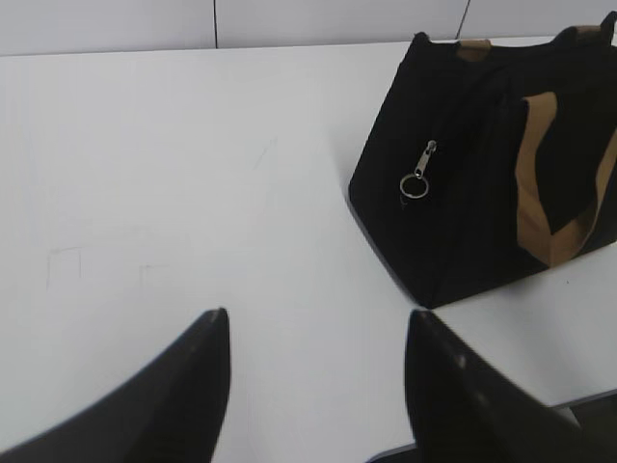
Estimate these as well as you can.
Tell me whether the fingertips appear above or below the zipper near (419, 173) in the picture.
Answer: below
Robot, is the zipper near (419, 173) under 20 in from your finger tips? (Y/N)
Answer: Y
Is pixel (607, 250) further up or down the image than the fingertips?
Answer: up
